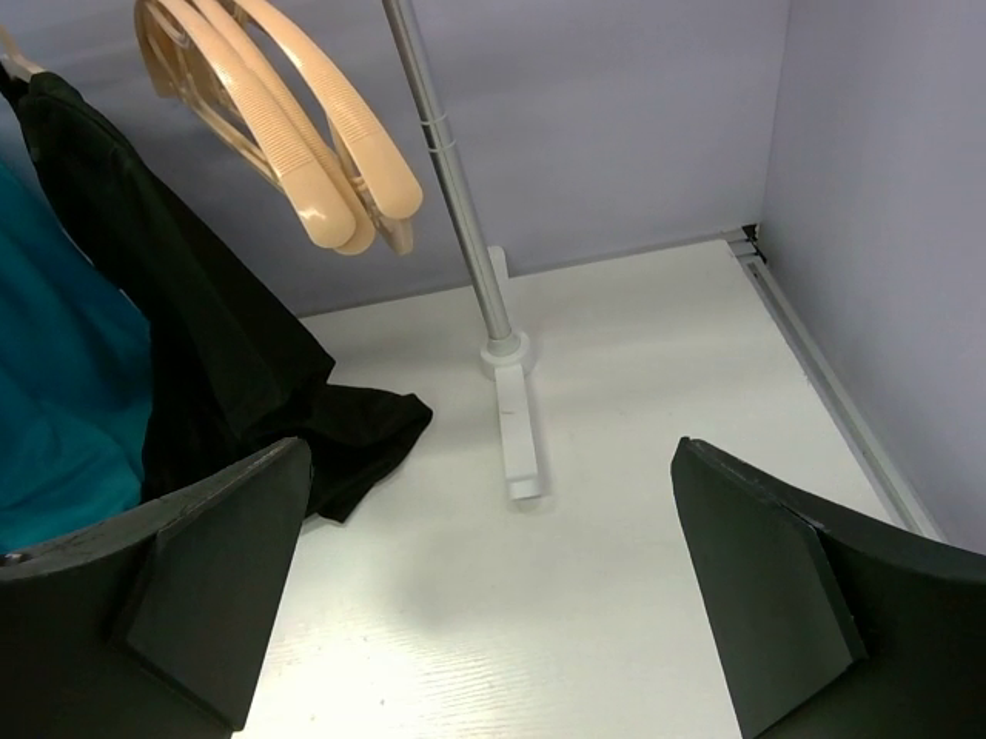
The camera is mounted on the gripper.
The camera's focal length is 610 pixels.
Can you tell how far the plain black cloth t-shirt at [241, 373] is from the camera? Estimated at 368 mm.
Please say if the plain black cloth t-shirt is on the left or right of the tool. That's left.
